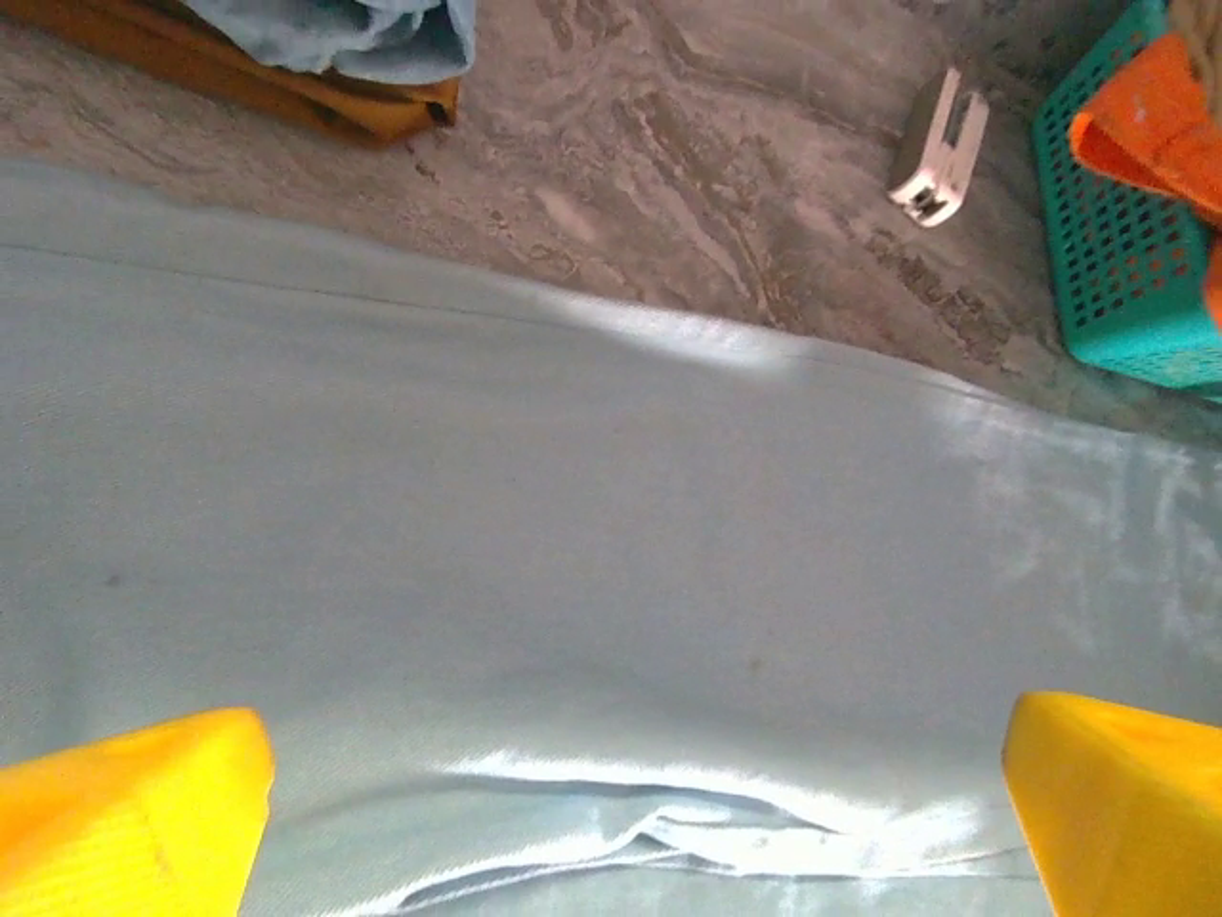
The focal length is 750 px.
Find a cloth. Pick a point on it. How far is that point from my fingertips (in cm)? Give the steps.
Where the fingertips would meet: at (630, 741), depth ≈ 9.3 cm
Cloth: at (409, 42), depth ≈ 25.4 cm
Ahead = object depth − fingertip depth = 25.4 − 9.3 = 16.1 cm
Right of the fingertips ≈ -7.3 cm
Down from the fingertips ≈ -17.8 cm
Total distance = √(ahead² + right² + down²) = √(16.1² + (-7.3)² + (-17.8)²) = 25.1 cm
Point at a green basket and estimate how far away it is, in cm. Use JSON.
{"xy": [1127, 247], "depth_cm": 44.2}
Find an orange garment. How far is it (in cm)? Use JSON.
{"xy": [155, 37], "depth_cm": 25.2}
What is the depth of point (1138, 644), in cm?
46.1
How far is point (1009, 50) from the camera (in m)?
0.543
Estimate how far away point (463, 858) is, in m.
0.258
